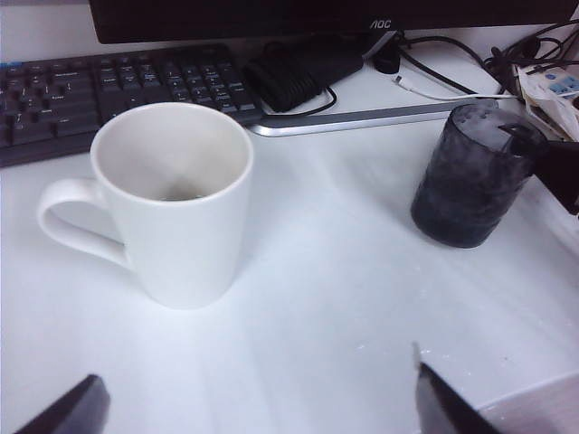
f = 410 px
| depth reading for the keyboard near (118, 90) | 397 millimeters |
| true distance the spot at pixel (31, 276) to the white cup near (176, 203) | 170 millimeters |
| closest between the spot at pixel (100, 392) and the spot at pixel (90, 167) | the spot at pixel (100, 392) |
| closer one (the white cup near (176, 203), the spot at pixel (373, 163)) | the white cup near (176, 203) |
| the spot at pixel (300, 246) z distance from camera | 345 millimeters |
